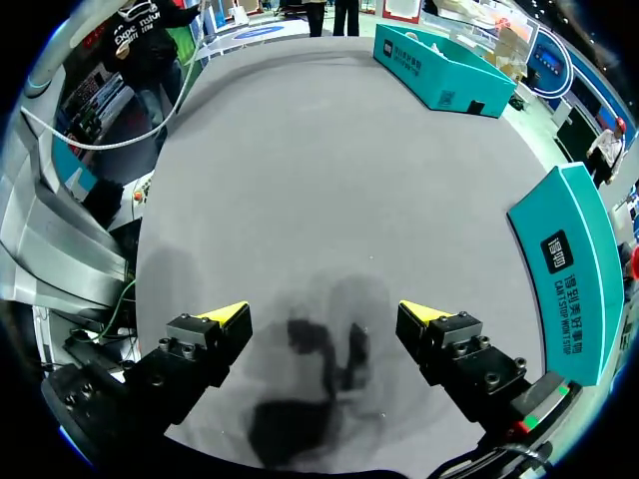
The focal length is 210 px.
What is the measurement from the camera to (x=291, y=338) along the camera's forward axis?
20.9 centimetres

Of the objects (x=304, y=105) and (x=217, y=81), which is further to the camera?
(x=217, y=81)

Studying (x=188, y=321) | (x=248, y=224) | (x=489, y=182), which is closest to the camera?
(x=188, y=321)

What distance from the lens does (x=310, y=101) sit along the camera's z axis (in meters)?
0.39

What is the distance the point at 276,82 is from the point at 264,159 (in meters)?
0.30

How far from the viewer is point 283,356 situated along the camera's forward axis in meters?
0.20

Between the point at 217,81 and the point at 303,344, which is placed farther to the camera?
the point at 217,81

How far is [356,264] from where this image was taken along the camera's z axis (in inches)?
9.64

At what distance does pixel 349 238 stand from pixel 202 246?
199mm

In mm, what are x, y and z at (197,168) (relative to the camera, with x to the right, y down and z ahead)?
(-226, -109, 319)

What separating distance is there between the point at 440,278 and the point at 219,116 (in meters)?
0.52

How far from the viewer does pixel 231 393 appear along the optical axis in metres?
0.17

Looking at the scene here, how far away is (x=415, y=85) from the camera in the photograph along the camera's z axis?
0.40m

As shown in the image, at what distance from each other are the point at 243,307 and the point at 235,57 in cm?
96.2

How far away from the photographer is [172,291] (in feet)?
0.74

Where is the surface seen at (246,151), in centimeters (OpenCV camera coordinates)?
(-13.3, -13.4, 32.9)

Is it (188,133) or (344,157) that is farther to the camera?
(188,133)

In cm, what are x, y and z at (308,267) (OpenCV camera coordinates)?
(-1.8, 4.5, 24.4)

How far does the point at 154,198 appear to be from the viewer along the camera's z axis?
0.29m

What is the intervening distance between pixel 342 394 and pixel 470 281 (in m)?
0.21

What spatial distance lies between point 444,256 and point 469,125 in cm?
37.2

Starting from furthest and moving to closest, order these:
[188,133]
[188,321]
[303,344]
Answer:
1. [188,133]
2. [303,344]
3. [188,321]

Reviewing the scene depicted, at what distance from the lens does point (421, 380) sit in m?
0.18
